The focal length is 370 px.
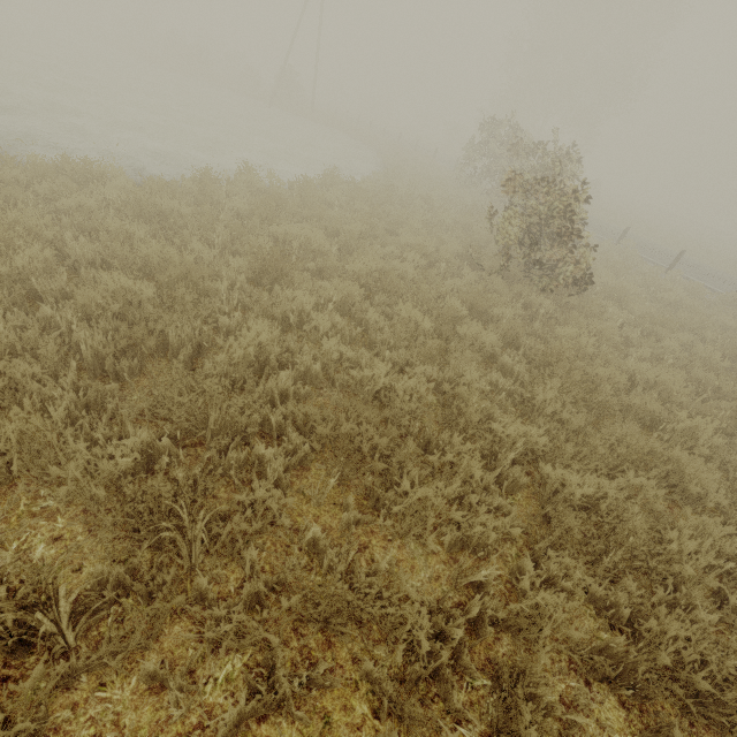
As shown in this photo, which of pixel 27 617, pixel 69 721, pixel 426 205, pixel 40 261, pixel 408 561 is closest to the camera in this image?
pixel 27 617

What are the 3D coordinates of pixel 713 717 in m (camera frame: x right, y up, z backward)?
(2.31, -2.34, -2.47)

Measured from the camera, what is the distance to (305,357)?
167 inches

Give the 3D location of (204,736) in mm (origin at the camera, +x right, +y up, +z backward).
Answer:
(-889, -1994, -1997)

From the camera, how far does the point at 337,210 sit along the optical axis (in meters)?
9.60

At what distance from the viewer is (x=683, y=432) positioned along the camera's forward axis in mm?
5012

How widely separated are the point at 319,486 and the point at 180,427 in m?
1.33

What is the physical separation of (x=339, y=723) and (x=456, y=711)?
0.73 m

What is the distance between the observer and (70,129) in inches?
440

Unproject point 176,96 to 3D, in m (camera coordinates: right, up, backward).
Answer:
(-12.37, 17.56, -23.77)

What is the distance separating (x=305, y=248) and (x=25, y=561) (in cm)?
609

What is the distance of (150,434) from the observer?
2895 mm

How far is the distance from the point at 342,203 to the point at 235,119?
1726cm

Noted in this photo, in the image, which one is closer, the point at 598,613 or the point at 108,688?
the point at 108,688

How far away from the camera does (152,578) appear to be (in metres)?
2.49

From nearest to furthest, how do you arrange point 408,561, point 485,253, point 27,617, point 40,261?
point 27,617 < point 408,561 < point 40,261 < point 485,253

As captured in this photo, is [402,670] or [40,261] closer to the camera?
[402,670]

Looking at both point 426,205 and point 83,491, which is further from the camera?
point 426,205

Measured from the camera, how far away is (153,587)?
2344 mm

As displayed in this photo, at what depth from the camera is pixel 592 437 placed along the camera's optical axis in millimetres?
4172

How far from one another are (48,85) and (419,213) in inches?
691

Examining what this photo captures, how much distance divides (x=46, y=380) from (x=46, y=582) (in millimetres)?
2262
